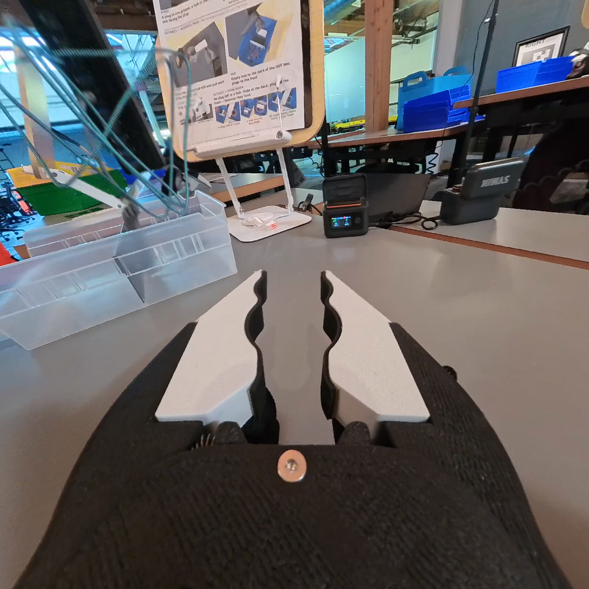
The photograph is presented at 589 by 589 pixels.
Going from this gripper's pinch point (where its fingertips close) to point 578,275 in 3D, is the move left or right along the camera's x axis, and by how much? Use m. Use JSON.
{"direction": "right", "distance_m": 0.291}

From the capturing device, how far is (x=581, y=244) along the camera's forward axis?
0.30m

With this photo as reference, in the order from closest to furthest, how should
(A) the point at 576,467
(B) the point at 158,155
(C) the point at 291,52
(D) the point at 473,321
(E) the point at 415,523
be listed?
(E) the point at 415,523
(A) the point at 576,467
(D) the point at 473,321
(B) the point at 158,155
(C) the point at 291,52

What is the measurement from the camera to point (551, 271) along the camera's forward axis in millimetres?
267

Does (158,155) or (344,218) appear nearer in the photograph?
(158,155)

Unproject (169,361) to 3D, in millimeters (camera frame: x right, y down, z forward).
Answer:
(-40, 21, 78)

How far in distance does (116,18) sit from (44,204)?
5.99 meters

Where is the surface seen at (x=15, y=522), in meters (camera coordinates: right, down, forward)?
(-0.168, 0.137, 0.148)

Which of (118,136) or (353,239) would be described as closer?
(118,136)

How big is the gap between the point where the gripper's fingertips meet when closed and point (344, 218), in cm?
29.7

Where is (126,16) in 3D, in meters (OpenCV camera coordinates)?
(-2.930, -4.855, 4.319)

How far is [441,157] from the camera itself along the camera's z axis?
291.0 cm

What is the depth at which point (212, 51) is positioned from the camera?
0.45 m

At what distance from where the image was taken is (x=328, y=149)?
2.04 m

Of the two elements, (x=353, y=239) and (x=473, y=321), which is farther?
(x=353, y=239)

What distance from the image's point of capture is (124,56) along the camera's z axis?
3.39 meters

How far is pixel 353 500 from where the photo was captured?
45mm

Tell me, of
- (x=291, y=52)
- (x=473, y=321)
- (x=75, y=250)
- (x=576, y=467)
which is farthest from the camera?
(x=291, y=52)

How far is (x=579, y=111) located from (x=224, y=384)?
1671 millimetres

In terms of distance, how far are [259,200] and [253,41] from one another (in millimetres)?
402

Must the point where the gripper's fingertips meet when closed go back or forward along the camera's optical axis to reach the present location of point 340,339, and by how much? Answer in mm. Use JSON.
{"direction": "back", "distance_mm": 67}

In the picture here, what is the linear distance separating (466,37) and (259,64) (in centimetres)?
384.9

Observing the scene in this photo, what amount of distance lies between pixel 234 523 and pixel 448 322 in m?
0.24

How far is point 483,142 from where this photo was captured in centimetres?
218.0

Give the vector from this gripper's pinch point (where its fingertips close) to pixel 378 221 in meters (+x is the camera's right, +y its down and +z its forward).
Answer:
(0.162, -0.128, 0.324)

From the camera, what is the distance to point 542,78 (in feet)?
4.25

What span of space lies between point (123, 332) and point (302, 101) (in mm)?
458
